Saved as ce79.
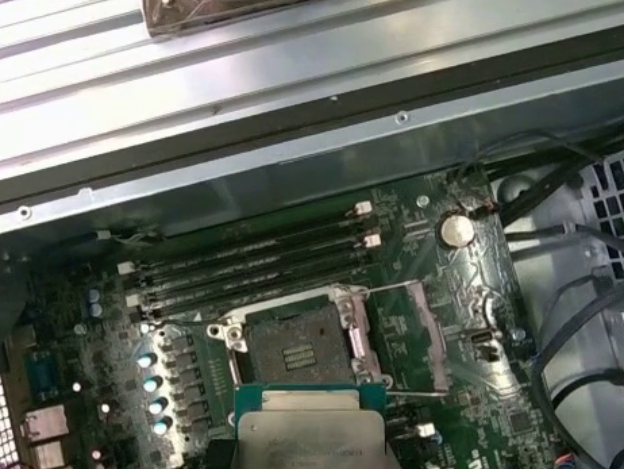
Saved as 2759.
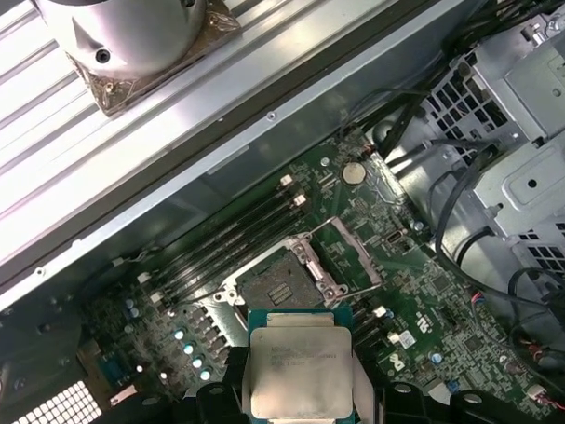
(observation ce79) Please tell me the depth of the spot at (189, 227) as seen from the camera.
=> 335mm
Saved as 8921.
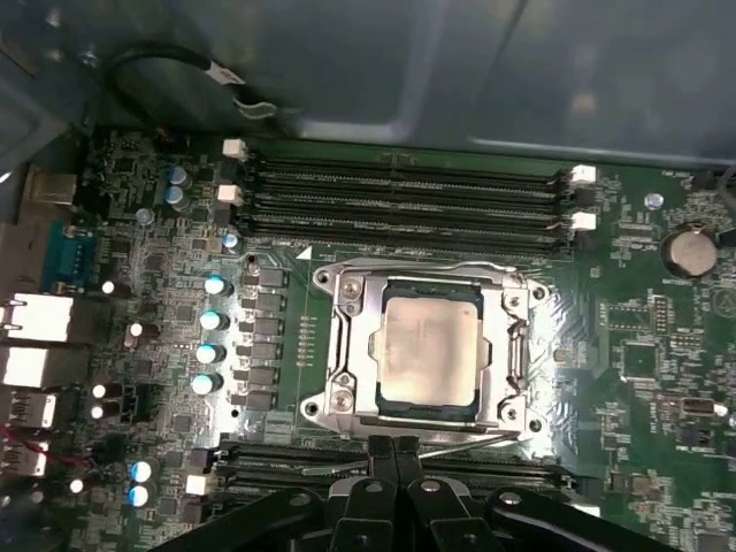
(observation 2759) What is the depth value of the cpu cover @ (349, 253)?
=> 326mm
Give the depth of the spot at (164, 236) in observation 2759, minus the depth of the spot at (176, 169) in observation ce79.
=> 129mm
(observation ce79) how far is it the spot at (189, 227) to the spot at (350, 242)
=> 101mm
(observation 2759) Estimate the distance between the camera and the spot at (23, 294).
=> 180mm
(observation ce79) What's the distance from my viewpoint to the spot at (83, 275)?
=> 327mm
